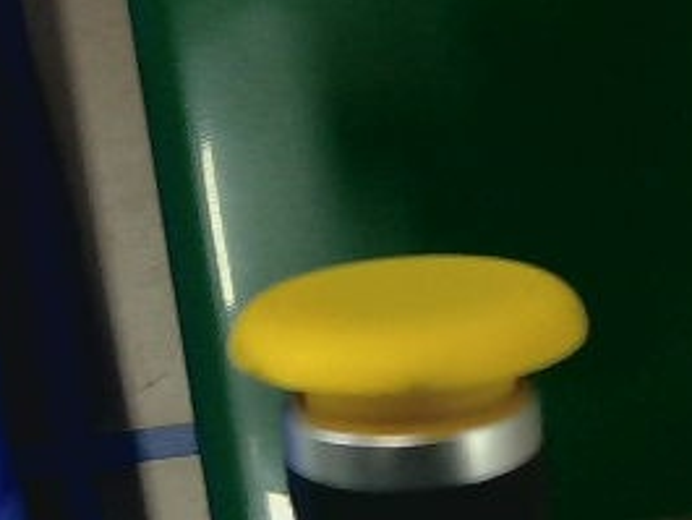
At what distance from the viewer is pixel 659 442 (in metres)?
0.29

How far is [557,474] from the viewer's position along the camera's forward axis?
28.8cm

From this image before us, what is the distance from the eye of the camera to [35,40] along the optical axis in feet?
1.11

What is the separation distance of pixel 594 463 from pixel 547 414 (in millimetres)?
16

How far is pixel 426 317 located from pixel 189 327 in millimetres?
156

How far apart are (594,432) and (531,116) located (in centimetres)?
7.6

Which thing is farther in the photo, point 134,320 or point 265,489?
point 134,320

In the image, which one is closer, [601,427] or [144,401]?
[601,427]

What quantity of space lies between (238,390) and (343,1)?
0.09m

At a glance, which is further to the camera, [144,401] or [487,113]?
[144,401]

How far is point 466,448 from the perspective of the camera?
131mm

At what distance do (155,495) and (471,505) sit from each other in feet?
0.82

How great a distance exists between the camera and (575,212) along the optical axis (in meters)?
0.28

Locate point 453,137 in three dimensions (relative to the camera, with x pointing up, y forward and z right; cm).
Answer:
(2.8, 27.4, 2.4)

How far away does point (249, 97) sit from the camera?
10.77 inches

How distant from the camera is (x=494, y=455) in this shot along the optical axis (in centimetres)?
13.3

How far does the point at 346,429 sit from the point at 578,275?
155mm

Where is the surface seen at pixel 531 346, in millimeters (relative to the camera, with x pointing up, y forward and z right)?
(-10, 137, 21)

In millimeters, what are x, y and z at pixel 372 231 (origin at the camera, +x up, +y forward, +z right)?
(7, 279, 6)

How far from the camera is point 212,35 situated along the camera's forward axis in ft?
0.89

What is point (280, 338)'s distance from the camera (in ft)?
0.45
